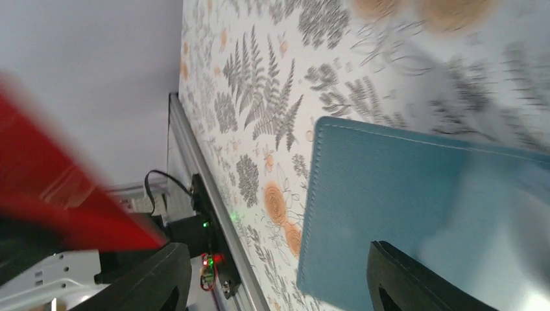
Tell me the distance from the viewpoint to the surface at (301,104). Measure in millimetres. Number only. 207
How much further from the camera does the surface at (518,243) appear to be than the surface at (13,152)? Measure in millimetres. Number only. 41
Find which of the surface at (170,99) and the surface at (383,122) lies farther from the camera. surface at (170,99)
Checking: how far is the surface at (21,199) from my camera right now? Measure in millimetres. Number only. 77
